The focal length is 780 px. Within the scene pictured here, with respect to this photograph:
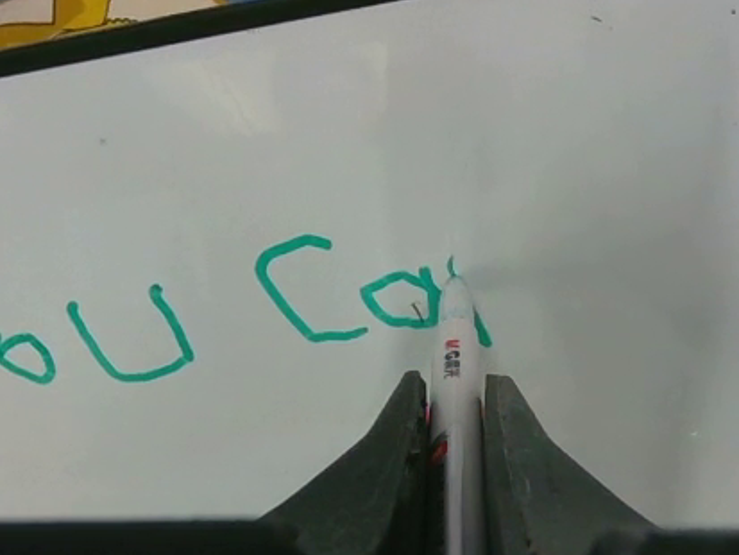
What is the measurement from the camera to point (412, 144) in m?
0.191

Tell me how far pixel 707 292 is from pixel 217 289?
0.134 metres

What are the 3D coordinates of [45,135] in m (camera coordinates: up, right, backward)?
(0.035, -0.080, -0.205)

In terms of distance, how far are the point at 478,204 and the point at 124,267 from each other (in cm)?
9.9

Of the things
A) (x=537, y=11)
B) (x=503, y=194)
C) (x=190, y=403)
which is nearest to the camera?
(x=537, y=11)

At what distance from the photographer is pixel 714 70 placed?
170 mm

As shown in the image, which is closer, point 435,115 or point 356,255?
point 435,115

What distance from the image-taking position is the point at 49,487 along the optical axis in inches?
10.57

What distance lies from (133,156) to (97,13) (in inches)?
12.25

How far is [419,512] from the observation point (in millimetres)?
101

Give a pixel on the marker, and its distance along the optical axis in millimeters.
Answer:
(458, 400), 136 millimeters

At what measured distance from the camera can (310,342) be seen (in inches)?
8.87

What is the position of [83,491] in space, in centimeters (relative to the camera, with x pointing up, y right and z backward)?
(-7.2, -9.4, -26.9)

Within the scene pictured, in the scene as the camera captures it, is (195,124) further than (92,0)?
No

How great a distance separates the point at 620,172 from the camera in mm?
186

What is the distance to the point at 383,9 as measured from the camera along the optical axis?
0.176 metres

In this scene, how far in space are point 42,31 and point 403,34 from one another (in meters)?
0.364

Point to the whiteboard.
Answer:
(632, 111)

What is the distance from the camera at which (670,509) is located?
0.798 ft
